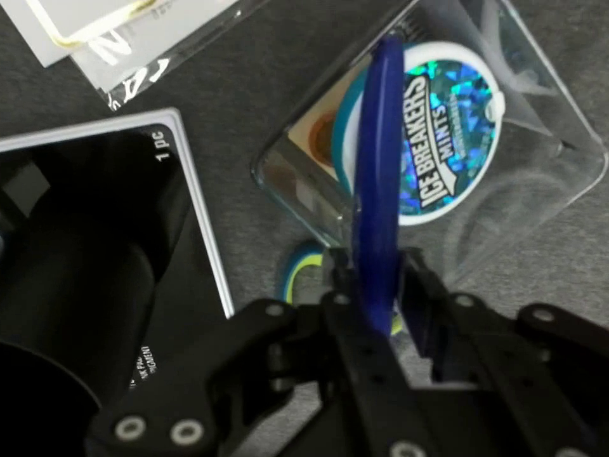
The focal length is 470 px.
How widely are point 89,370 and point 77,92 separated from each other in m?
0.14

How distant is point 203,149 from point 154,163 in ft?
0.09

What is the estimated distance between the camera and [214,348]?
0.10 meters

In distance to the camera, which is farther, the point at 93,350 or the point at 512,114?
the point at 512,114

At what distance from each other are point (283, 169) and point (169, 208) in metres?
0.06

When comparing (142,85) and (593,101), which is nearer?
(142,85)

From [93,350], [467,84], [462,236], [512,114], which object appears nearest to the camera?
[93,350]

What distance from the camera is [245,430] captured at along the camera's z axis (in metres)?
0.11

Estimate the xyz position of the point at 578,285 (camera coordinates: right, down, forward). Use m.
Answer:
(0.180, 0.037, 0.308)

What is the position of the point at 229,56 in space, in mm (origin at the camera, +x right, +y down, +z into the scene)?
(-37, -83, 226)

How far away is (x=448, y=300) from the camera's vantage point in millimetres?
130

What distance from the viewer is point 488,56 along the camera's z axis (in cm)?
23.5

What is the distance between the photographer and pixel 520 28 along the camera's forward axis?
23.2 cm

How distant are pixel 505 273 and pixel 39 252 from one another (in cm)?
26.1

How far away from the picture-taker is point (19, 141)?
220mm

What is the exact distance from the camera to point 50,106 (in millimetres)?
228

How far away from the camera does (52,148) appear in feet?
0.73

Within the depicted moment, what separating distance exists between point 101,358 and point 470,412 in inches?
5.05

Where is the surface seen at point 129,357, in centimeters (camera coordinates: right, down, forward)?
(-7.2, 5.2, 18.8)

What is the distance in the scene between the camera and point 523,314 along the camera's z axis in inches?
4.84

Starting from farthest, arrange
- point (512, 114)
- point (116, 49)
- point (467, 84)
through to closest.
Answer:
point (512, 114) → point (116, 49) → point (467, 84)

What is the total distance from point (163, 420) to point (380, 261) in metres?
0.10

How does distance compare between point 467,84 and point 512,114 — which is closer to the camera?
point 467,84
